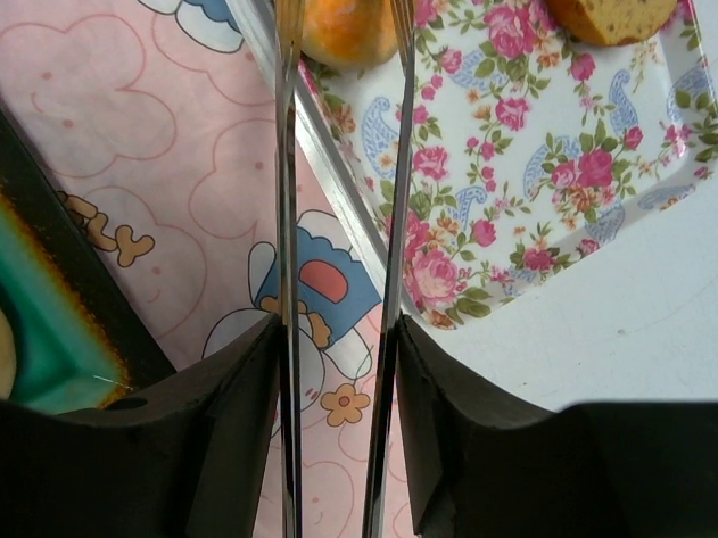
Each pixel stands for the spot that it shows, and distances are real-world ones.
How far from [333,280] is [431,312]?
56mm

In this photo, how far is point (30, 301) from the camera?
194 mm

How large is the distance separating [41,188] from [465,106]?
201 millimetres

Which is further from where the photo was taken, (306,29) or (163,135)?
(163,135)

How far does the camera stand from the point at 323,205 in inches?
9.01

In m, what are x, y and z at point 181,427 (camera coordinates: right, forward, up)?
(-0.025, 0.063, -0.023)

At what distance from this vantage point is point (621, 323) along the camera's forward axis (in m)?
0.289

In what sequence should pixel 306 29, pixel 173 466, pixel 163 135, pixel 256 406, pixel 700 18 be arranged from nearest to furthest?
1. pixel 173 466
2. pixel 256 406
3. pixel 306 29
4. pixel 163 135
5. pixel 700 18

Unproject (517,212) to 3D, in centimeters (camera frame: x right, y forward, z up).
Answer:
(9.0, 25.3, 3.2)

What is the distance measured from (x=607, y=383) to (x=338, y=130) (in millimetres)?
239

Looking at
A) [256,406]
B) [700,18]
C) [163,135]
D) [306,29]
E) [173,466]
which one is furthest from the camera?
[700,18]

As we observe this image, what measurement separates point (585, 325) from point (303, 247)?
187mm

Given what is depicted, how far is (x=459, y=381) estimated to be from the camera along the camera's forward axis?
8.9 centimetres

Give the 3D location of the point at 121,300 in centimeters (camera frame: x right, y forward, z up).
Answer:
(-10.2, 19.0, -1.4)

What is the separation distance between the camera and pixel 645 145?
0.266 m

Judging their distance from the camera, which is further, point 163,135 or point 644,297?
point 644,297

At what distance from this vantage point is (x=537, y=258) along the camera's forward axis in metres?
0.259

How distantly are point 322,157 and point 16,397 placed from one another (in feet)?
0.598

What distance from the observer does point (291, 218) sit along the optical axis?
22.6cm

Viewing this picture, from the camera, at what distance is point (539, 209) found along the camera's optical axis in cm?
25.7

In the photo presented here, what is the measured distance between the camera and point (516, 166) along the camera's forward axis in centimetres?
24.8

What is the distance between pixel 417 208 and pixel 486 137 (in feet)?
0.179
